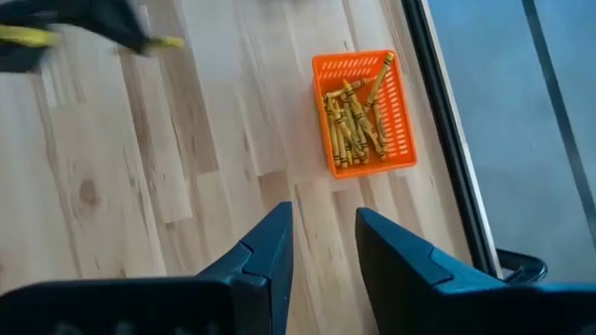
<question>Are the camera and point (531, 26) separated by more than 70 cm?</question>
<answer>Yes.</answer>
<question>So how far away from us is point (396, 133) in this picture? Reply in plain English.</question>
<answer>It's about 42.8 cm away.</answer>
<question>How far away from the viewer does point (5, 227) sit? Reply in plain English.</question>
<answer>The depth is 35.9 cm.</answer>
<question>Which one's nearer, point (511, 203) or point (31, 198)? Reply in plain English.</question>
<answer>The closer one is point (31, 198).</answer>
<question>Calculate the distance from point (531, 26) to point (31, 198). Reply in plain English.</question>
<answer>Estimated: 213.5 cm.</answer>
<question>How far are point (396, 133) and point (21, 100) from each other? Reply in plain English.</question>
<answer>It comes to 46.0 cm.</answer>
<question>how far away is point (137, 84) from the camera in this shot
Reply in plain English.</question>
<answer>I'd say 40.1 cm.</answer>
